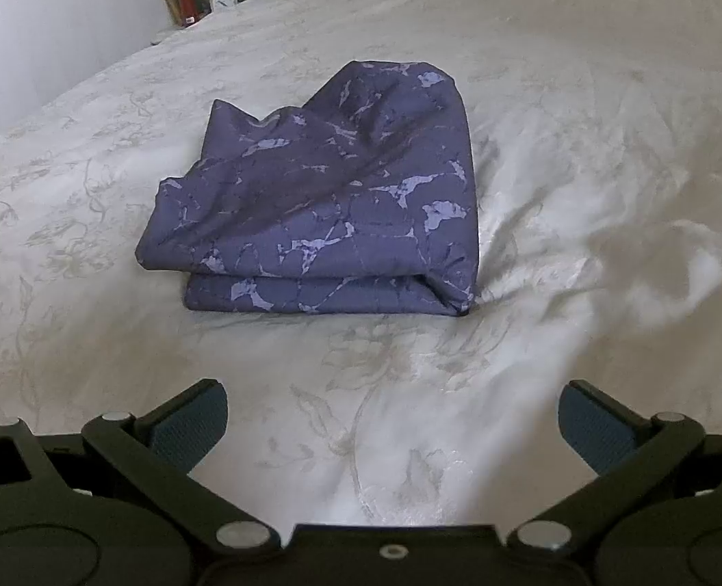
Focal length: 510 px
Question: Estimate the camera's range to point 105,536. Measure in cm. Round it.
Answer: 5

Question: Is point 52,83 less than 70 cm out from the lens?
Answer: No.

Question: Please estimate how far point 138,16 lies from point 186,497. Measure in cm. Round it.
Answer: 199

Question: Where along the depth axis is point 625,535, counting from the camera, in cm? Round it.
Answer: 5

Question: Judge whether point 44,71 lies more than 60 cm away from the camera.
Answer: Yes.

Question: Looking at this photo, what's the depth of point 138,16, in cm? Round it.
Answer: 156

